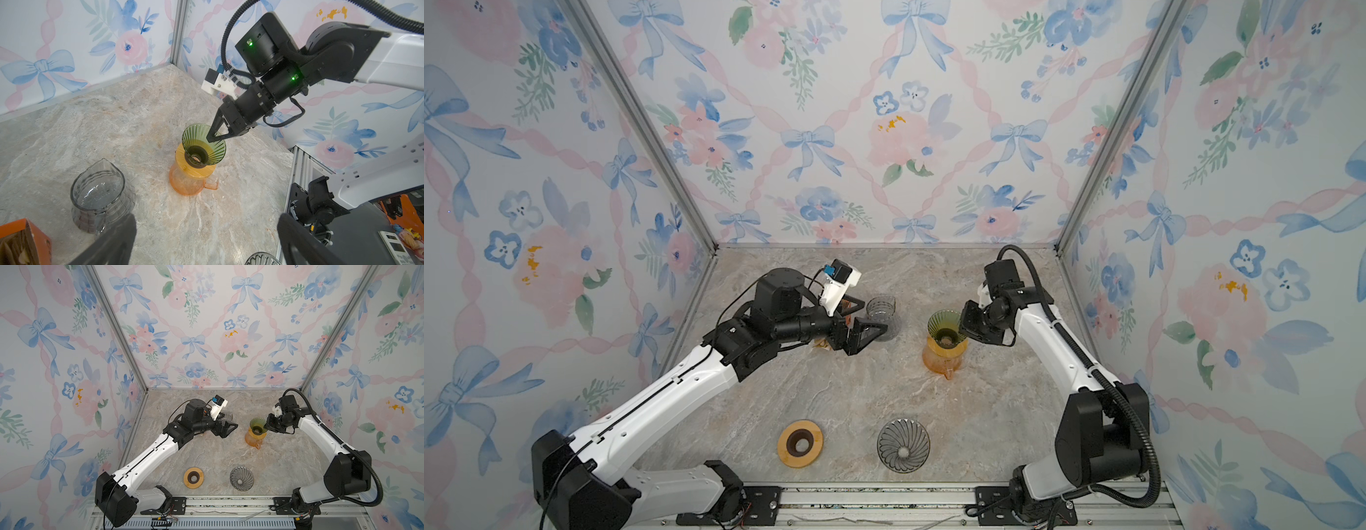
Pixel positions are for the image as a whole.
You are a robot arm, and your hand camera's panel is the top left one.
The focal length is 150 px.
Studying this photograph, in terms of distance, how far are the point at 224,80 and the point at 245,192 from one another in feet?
1.056

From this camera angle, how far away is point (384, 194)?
302mm

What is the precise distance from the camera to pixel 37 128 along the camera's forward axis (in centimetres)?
36.6

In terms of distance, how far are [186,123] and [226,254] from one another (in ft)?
1.247

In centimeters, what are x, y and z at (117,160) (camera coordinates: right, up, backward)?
(-23.7, -6.1, -38.5)

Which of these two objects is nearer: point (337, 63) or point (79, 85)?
point (337, 63)

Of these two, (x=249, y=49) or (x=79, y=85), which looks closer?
(x=249, y=49)

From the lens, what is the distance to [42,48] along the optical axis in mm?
369

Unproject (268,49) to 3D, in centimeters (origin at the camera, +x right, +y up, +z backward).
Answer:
(8.4, 11.3, -20.9)

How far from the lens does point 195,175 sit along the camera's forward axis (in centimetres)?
32.4

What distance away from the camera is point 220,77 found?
0.981 feet

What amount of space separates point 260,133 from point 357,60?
1.566 feet

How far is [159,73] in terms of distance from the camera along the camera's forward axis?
666 millimetres

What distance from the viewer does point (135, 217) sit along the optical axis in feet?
1.074

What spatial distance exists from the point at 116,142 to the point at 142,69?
386 millimetres

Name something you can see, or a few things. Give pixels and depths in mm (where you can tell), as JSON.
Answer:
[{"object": "grey pitcher", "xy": [101, 197], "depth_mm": 327}, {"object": "filter box", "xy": [25, 242]}, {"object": "collar", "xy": [197, 171], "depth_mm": 331}]

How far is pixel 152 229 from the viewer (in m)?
0.325

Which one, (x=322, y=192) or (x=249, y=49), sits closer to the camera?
(x=249, y=49)
